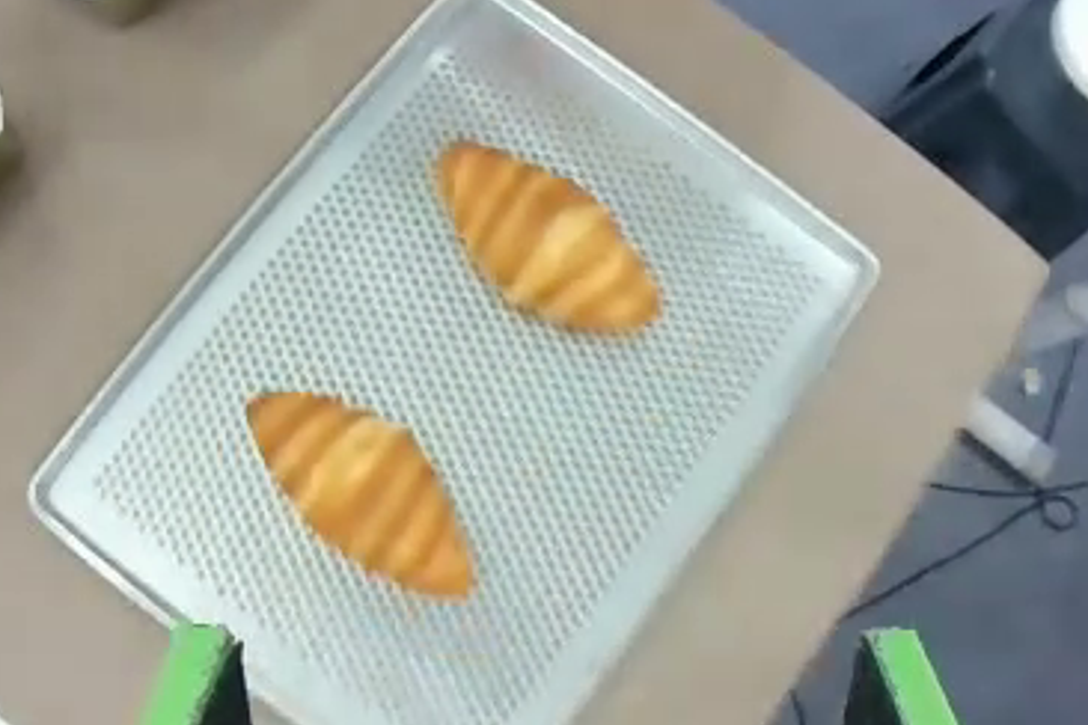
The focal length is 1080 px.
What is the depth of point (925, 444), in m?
0.615
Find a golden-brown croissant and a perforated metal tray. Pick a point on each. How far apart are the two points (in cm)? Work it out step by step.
Golden-brown croissant: at (545, 245), depth ≈ 55.7 cm
Perforated metal tray: at (593, 456), depth ≈ 58.7 cm
Offset in the image plane ≈ 11.5 cm
Depth offset = 58.7 - 55.7 = 3.0 cm
Distance = √(offset in the image plane² + depth offset²) = √(11.5² + 3.0²) = 11.9 cm
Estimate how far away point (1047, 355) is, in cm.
163.0
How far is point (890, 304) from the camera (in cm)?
62.7
